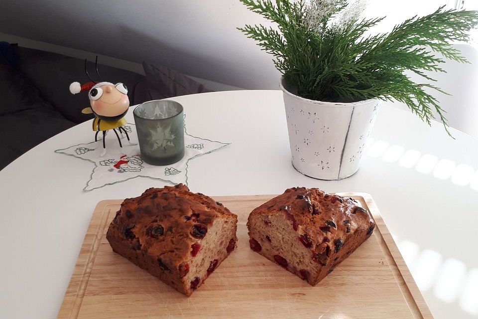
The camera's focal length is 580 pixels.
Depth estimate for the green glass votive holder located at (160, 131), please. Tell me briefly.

Looks like 29.6 inches.

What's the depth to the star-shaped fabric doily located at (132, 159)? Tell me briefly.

31.3 inches or so.

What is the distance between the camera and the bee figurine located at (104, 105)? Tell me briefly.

Maybe 29.5 inches.

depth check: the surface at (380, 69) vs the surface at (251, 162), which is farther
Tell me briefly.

The surface at (251, 162).

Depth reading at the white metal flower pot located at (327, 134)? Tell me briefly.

Around 28.0 inches.

